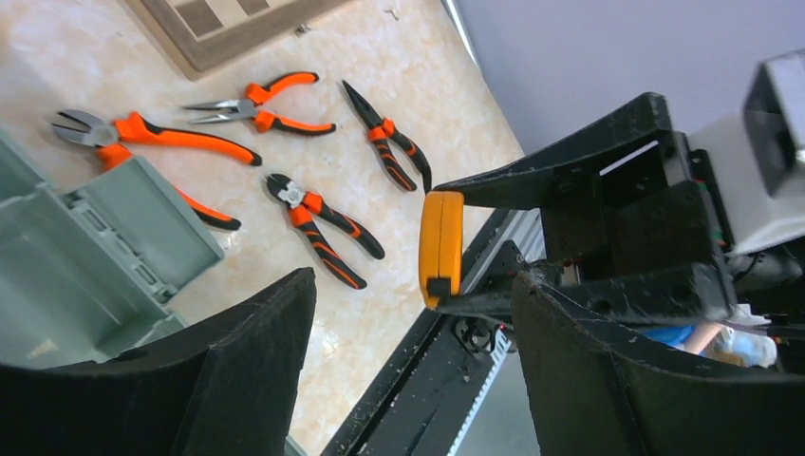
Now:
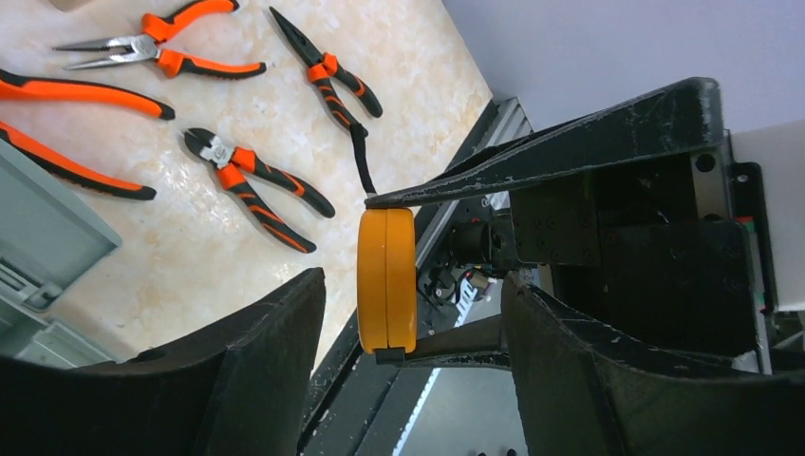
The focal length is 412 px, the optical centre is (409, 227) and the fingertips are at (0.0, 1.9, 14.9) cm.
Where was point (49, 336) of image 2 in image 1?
[167, 325]
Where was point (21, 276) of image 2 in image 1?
[153, 274]
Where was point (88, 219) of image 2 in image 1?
[198, 229]
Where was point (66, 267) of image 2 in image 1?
[181, 272]
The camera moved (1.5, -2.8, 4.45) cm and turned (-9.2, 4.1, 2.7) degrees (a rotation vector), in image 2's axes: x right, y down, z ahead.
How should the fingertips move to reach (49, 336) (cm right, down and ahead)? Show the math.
Match in image 1: (167, 325)
Lens distortion: small
With the camera's turn undone = (167, 325) rotated by (9.2, -4.1, -2.7) degrees = (137, 272)
Parallax in x = 137 - 49 = 88 px
Pixels from centre = 137 - 409 = -272 px
Depth = (focal length * move right - pixels from centre * move ahead) / parallax = (412 * 1.5 - (-272) * 4.45) / 88 = (618 - (-1210.4)) / 88 = 1828.4 / 88 = 20.8 cm
Right of the camera: about -18.5 cm
Down from the camera: about 5.6 cm
From the fingertips = (right, down, depth) - fingertips = (-18.5, 5.6, 20.8) - (0.0, 1.9, 14.9) = (-18.5, 3.7, 5.9) cm
Is that point where the fingertips would close? no
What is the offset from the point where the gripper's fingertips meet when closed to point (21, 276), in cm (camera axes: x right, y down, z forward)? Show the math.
Match in image 1: (153, 274)
Lens distortion: small
With the camera's turn undone = (153, 274) rotated by (9.2, -4.1, -2.7) degrees = (114, 221)
Parallax in x = 114 - 21 = 93 px
Pixels from centre = 114 - 409 = -295 px
Depth = (focal length * move right - pixels from centre * move ahead) / parallax = (412 * 1.5 - (-295) * 4.45) / 93 = (618 - (-1312.75)) / 93 = 1930.75 / 93 = 20.8 cm
Right of the camera: about -19.9 cm
Down from the camera: about 2.5 cm
From the fingertips = (right, down, depth) - fingertips = (-19.9, 2.5, 20.8) - (0.0, 1.9, 14.9) = (-19.9, 0.6, 5.9) cm
Is that point where the fingertips would close? no
